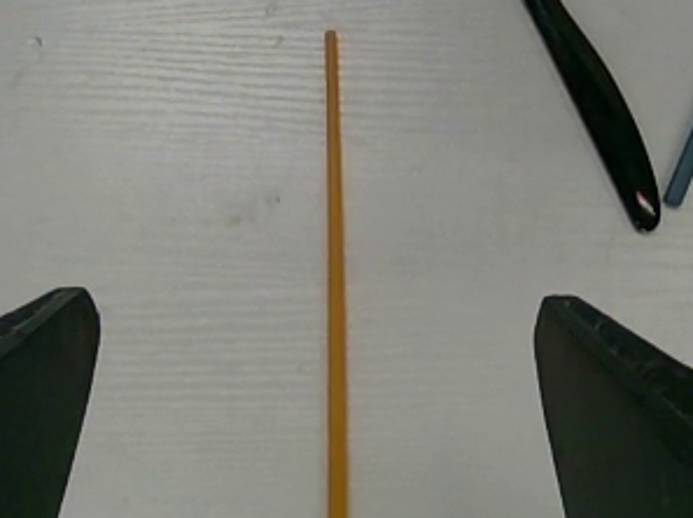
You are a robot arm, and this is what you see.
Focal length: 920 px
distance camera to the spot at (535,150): 13 inches
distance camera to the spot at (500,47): 13 inches
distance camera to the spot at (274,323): 13 inches
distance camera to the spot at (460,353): 13 inches
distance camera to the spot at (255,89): 13 inches
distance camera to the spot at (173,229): 13 inches
